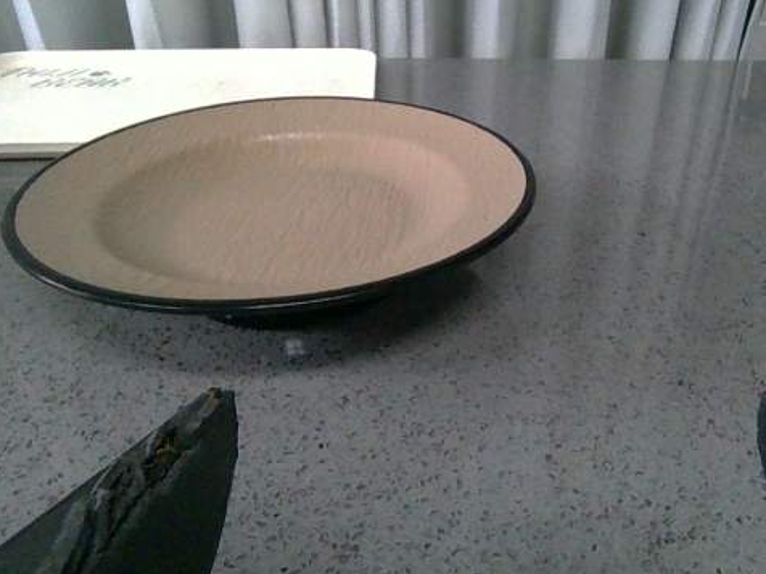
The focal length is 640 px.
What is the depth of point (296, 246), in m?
0.289
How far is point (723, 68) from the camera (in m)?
0.687
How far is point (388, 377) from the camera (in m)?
0.241
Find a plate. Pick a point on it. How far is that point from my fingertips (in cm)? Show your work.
Where the fingertips would meet: pixel (481, 408), depth ≈ 10.0 cm
Plate: pixel (258, 208), depth ≈ 32.1 cm
Ahead = object depth - fingertip depth = 32.1 - 10.0 = 22.1 cm
Right of the fingertips ≈ -9.5 cm
Down from the fingertips ≈ -5.1 cm
Distance = √(ahead² + right² + down²) = √(22.1² + (-9.5)² + (-5.1)²) = 24.6 cm
